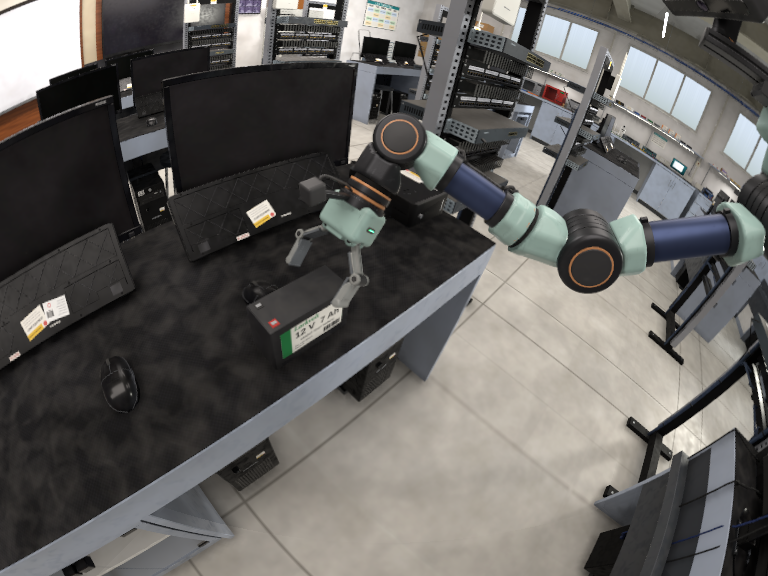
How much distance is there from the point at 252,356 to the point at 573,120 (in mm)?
2315

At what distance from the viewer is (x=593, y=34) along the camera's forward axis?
12.735 feet

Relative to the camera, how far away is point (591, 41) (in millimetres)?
3992

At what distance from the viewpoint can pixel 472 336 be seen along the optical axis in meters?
1.570

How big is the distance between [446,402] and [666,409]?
1513 mm

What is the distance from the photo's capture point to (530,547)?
84.9cm

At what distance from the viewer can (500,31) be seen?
16.585ft

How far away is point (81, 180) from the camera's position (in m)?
0.392

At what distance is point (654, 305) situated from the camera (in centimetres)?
208.1

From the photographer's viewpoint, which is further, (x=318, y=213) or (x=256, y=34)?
(x=256, y=34)

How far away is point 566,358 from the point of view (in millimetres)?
1560

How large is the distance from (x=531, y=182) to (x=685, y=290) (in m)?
2.157

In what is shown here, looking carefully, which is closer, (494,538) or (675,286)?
(494,538)

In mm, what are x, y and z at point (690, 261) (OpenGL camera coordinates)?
(3020, 261, -2179)

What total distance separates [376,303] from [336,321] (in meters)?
0.109

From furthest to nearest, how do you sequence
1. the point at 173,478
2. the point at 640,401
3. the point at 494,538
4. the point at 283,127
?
the point at 640,401
the point at 494,538
the point at 283,127
the point at 173,478

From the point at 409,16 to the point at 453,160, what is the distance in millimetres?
8250

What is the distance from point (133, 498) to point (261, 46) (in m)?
6.172

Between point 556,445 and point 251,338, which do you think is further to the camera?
point 556,445

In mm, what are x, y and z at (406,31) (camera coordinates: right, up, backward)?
(537, 6117, -6046)

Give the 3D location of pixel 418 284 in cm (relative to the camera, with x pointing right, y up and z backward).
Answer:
(7.2, 0.7, -67.2)

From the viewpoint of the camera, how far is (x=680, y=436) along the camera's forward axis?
1.228 metres

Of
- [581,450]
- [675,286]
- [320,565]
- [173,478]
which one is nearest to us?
[173,478]
